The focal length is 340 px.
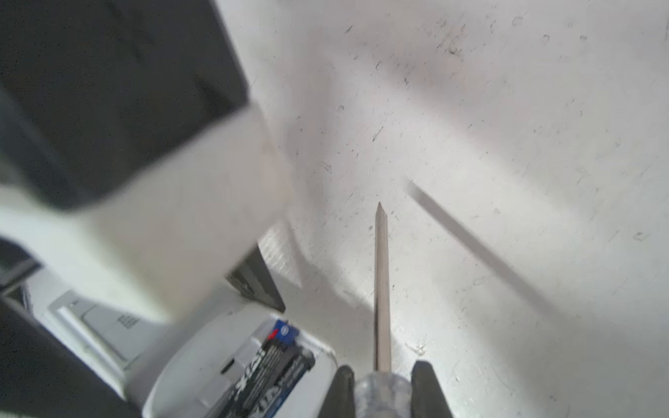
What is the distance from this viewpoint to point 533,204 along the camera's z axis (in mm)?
123

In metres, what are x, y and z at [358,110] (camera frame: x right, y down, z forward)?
(0.014, -0.050, 0.177)

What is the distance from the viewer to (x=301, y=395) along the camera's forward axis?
0.14m

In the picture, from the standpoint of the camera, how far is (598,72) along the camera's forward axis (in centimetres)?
12.0

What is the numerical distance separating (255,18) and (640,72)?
0.748ft

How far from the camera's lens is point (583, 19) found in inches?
4.97

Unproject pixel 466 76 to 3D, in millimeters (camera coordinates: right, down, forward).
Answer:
(62, -58, 148)

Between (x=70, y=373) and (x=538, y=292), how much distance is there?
152 millimetres

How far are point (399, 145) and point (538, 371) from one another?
0.336 feet

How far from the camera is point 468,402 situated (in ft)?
0.41

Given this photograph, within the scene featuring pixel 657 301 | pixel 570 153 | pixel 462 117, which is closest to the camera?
pixel 657 301

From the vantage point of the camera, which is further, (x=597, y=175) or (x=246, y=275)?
(x=246, y=275)

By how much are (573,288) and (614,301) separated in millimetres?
12

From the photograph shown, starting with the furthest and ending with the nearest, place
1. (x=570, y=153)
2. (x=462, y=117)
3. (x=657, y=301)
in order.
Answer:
1. (x=462, y=117)
2. (x=570, y=153)
3. (x=657, y=301)

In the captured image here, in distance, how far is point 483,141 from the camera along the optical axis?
0.454 ft

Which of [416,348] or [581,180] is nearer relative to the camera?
[581,180]

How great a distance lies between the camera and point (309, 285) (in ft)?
0.57

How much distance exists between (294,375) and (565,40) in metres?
0.17

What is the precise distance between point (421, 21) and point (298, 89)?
8.0cm

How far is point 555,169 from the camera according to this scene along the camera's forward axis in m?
0.12

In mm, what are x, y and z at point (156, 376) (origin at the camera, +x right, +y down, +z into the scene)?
(-69, 61, 141)

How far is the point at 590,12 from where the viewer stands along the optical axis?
4.93 inches
